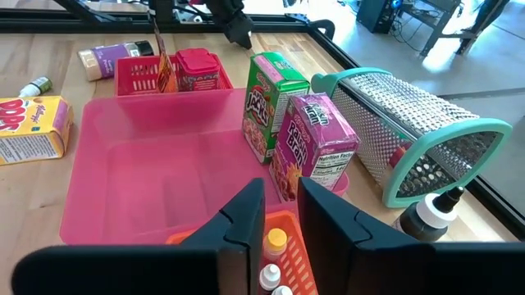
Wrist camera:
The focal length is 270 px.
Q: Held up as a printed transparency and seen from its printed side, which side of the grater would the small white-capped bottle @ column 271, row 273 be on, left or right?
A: left
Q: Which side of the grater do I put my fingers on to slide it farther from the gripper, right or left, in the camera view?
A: left
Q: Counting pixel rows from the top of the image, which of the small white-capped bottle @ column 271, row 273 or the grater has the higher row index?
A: the small white-capped bottle
